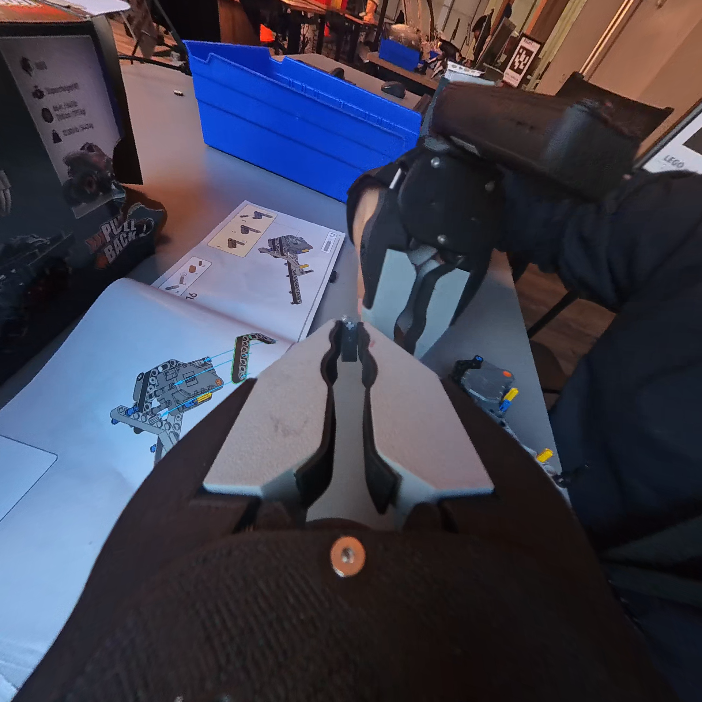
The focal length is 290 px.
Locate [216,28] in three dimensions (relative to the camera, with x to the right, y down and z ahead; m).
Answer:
(-0.995, -2.387, 2.181)

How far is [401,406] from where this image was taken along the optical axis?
85 millimetres

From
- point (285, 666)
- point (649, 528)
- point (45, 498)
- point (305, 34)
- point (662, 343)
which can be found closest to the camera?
point (285, 666)

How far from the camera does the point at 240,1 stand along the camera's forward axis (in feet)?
8.138

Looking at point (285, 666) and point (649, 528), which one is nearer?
point (285, 666)

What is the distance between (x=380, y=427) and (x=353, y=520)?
0.120 m

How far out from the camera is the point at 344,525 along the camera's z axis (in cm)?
16.7

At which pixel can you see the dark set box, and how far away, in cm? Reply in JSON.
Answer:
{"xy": [57, 152], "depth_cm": 15.5}

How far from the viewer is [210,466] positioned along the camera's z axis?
0.068 metres

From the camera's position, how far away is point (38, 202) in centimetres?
15.3

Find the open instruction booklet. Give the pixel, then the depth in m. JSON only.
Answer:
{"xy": [114, 342], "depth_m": 0.175}

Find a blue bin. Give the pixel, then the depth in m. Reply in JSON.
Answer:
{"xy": [304, 125], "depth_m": 0.365}

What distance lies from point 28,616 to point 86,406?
0.291 ft

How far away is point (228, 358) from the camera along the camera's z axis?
7.17 inches

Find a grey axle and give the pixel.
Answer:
(350,324)

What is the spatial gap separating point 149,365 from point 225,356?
1.62 inches

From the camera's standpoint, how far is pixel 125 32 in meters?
2.959

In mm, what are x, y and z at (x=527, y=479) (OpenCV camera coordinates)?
(40, 29, 66)

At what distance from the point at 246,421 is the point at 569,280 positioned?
41.3 cm

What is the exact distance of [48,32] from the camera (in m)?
0.137

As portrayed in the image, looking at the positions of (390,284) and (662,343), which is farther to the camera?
(662,343)
